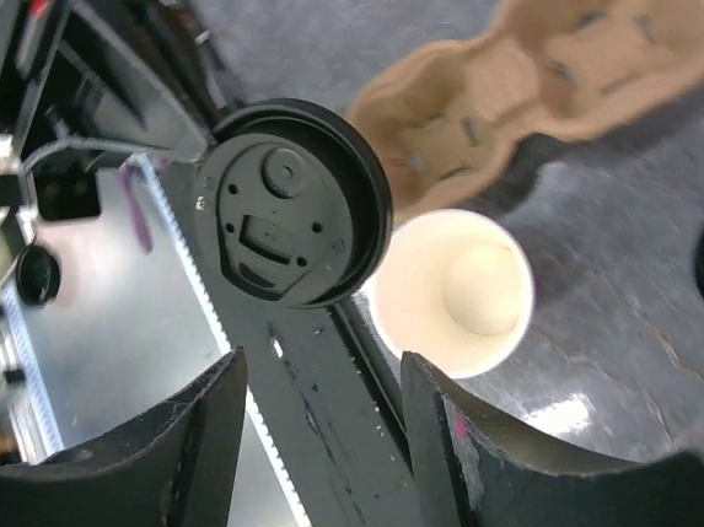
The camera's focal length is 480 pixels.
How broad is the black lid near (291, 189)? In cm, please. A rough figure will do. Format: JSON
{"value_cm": 8}
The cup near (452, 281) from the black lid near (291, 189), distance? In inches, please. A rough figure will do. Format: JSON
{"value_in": 8}
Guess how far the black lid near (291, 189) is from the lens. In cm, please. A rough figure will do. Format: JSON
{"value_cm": 18}
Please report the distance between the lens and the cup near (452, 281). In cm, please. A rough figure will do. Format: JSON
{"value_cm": 34}
